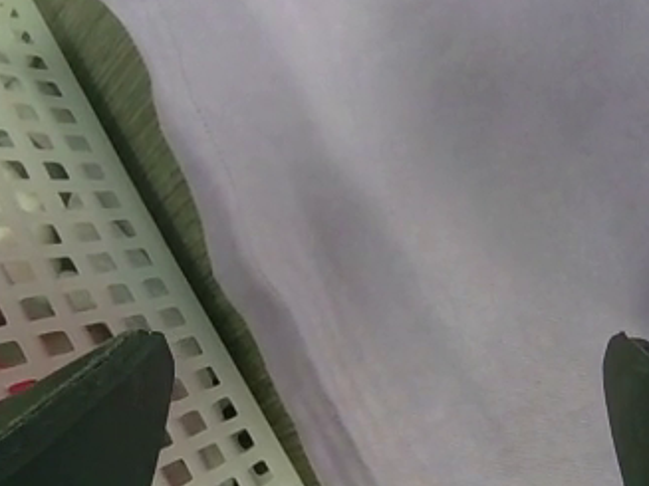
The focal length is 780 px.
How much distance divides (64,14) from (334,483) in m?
0.18

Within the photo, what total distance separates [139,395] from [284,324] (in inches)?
3.83

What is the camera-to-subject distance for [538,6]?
158 mm

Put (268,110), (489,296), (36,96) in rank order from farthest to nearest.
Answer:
(36,96) > (268,110) > (489,296)

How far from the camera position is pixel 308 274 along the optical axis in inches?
8.67

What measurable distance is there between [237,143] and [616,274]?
0.385 ft

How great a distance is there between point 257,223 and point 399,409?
68 millimetres

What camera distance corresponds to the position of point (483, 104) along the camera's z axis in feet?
0.56

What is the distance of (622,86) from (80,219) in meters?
0.15

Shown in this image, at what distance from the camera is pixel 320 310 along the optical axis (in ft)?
0.72

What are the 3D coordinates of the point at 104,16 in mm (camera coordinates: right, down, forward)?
(-72, -74, 265)

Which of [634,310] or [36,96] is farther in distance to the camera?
[36,96]

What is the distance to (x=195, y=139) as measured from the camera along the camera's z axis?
0.24 meters

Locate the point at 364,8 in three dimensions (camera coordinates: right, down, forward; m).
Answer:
(0.010, -0.057, 0.190)

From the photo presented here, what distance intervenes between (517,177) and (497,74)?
2.3cm

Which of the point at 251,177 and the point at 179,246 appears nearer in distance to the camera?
the point at 251,177

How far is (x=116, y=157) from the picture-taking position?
0.856 feet

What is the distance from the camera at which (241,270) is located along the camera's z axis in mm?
238

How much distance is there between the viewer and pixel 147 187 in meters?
0.27

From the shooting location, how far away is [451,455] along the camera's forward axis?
201mm

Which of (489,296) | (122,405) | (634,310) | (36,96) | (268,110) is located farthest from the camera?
(36,96)

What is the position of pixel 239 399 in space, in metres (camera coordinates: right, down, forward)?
(-0.025, 0.047, 0.235)

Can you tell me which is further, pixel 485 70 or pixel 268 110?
pixel 268 110
